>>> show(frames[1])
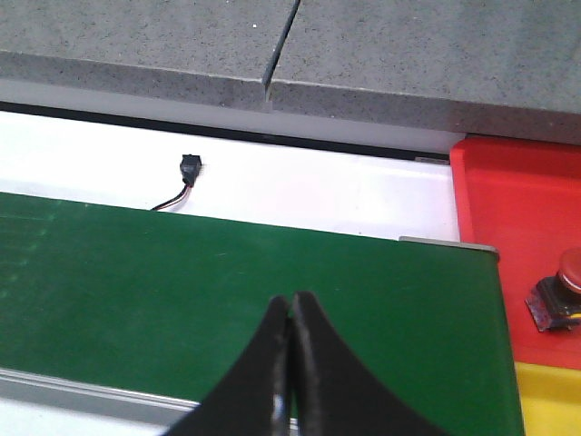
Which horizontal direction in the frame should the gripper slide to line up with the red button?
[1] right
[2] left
1
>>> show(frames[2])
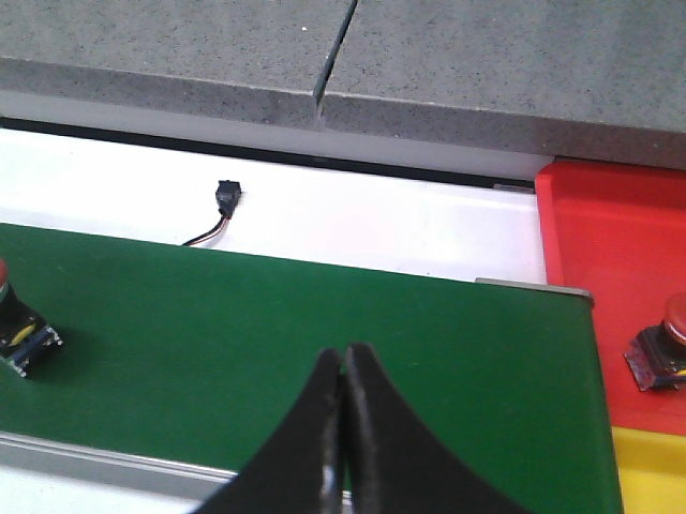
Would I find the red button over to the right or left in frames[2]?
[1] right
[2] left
1
